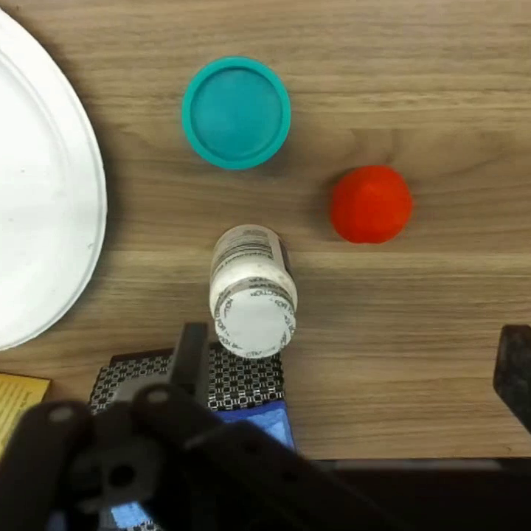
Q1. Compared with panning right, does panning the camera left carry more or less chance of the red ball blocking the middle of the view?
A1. less

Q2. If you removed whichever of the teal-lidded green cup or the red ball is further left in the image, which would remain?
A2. the red ball

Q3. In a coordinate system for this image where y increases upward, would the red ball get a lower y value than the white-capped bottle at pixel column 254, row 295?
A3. no

